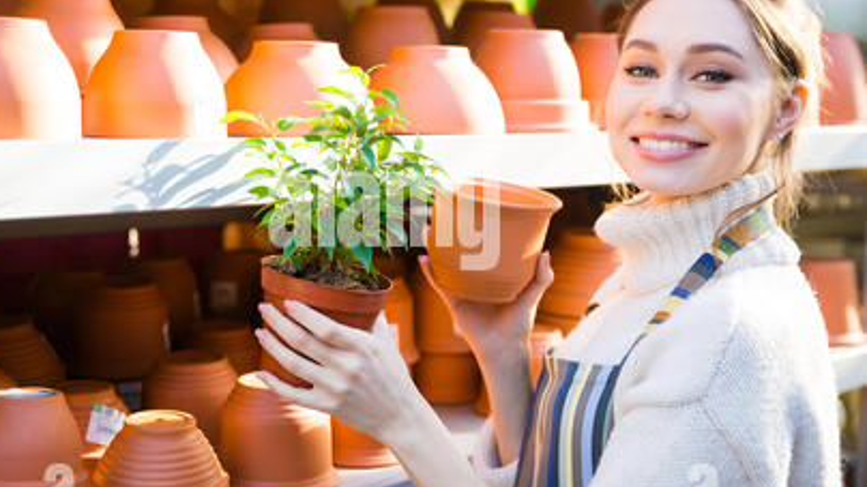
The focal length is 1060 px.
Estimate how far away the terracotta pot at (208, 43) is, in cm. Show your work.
Edges: (144, 16), (231, 74)
Real size: about 14.9 cm
Size in pixels = sqrt((231 - 144)^2 + (74 - 16)^2) = 105 px
Depth = focal length * real size / size in pixels = 1060 * 14.9 / 105 = 150.4 cm
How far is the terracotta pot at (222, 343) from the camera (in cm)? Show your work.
Edges: (194, 325), (258, 366)
Real size: about 12.5 cm
Size in pixels = sqrt((258 - 194)^2 + (366 - 325)^2) = 76 px
Depth = focal length * real size / size in pixels = 1060 * 12.5 / 76 = 174.3 cm
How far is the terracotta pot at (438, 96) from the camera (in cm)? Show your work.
Edges: (372, 86), (493, 86)
Real size: about 17.1 cm
Size in pixels = 493 - 372 = 121 px
Depth = focal length * real size / size in pixels = 1060 * 17.1 / 121 = 149.8 cm
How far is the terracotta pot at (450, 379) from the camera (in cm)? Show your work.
Edges: (414, 379), (479, 379)
Real size: about 12.1 cm
Size in pixels = 479 - 414 = 65 px
Depth = focal length * real size / size in pixels = 1060 * 12.1 / 65 = 197.3 cm
